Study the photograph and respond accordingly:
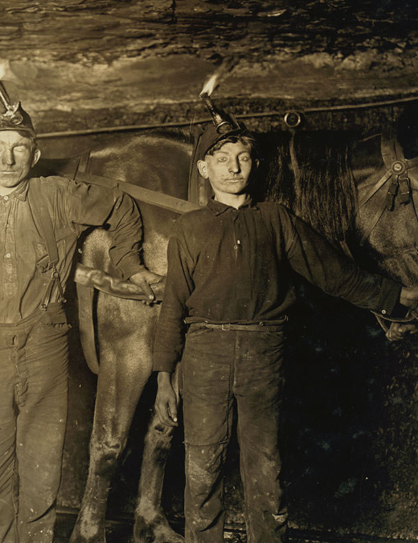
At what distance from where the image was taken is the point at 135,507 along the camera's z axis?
14.9 ft

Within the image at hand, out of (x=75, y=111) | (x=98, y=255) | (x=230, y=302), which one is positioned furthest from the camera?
(x=75, y=111)

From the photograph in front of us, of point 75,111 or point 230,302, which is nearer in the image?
point 230,302

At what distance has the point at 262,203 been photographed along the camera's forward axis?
3.46 meters

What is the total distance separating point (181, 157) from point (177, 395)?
1328 millimetres

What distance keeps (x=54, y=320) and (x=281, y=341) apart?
1.14 metres

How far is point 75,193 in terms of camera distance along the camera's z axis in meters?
3.71

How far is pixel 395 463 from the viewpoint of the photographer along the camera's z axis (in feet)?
14.4

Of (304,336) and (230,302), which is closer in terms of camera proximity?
(230,302)

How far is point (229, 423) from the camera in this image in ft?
11.2

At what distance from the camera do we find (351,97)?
4543 mm

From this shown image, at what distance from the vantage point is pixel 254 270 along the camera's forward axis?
11.0 feet

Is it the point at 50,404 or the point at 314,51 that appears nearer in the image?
the point at 50,404

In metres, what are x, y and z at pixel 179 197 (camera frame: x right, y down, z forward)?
(-0.16, -0.41, 4.09)

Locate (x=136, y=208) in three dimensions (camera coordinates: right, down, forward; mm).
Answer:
(-386, -336, 3875)

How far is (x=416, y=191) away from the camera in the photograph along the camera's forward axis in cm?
382

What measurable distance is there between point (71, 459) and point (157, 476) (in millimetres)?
767

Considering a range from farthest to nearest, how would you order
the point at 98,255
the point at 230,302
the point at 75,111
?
the point at 75,111
the point at 98,255
the point at 230,302

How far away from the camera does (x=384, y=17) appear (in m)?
4.03

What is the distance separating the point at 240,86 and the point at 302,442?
2.25 m

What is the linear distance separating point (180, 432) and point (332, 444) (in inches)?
36.3

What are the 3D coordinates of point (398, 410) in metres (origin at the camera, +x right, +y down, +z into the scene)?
(1.13, 0.83, 4.40)

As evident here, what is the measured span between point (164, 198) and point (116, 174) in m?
0.36
